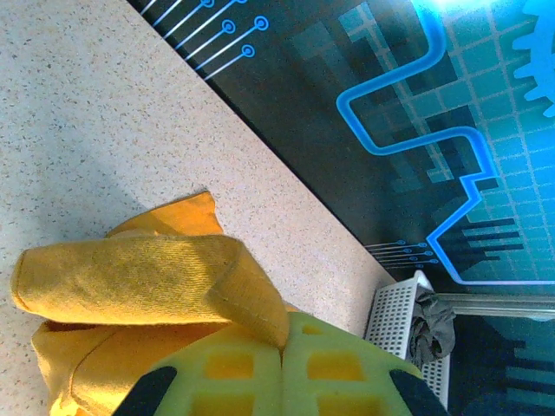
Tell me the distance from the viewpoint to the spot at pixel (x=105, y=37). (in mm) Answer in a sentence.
The spot at pixel (x=105, y=37) lies at roughly 376 mm from the camera.
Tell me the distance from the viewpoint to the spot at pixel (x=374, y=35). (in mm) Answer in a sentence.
The spot at pixel (x=374, y=35) lies at roughly 372 mm from the camera.
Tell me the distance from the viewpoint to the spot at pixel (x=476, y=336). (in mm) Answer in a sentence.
The spot at pixel (x=476, y=336) lies at roughly 795 mm from the camera.
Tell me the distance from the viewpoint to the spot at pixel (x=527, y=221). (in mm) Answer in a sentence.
The spot at pixel (x=527, y=221) lies at roughly 559 mm from the camera.
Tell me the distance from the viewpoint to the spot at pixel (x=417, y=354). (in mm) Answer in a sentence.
The spot at pixel (x=417, y=354) lies at roughly 738 mm from the camera.
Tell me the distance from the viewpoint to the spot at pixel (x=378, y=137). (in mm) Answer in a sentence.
The spot at pixel (x=378, y=137) lies at roughly 492 mm from the camera.
